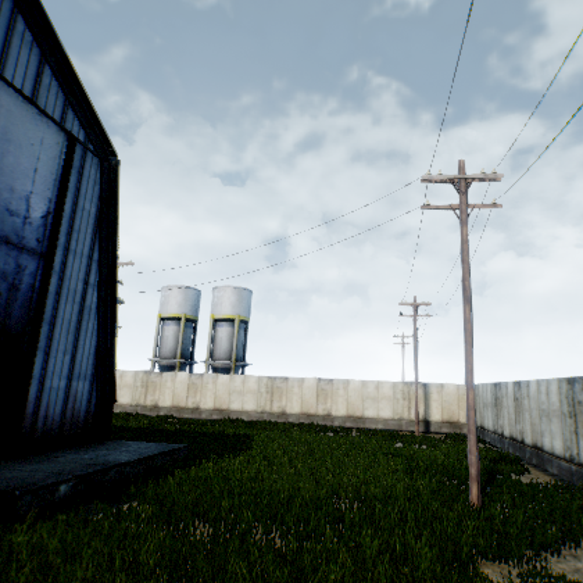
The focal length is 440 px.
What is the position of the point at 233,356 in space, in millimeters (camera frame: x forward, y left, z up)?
(44289, 5534, -6313)

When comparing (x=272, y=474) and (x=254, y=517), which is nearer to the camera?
(x=254, y=517)

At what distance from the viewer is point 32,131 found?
1421 cm

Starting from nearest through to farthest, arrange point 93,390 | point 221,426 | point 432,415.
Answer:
point 93,390 < point 221,426 < point 432,415

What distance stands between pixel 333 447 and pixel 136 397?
2469 centimetres

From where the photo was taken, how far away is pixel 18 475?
11.2 metres

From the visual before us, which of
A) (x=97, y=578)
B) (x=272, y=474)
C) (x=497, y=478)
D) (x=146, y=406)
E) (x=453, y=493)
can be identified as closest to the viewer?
(x=97, y=578)

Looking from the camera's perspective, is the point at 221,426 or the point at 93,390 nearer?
the point at 93,390

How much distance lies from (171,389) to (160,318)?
10512mm

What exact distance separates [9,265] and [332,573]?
40.2 feet

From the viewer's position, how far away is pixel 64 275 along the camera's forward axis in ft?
51.8

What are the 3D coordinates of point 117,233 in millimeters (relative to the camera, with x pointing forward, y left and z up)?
(18033, 6867, 2306)

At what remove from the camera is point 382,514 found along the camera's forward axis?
31.4ft

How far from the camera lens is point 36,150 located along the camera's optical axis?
1440 centimetres

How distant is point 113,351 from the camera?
59.4ft

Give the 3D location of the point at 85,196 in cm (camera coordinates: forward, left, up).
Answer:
(1671, 752, 351)

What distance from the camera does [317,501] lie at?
1120 centimetres

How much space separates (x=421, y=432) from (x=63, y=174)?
30.3 meters

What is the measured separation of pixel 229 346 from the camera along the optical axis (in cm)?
4495

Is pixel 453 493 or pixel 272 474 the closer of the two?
pixel 453 493

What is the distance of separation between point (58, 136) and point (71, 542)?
12.8m

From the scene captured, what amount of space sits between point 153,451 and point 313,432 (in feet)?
46.7

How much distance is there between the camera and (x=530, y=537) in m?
9.01
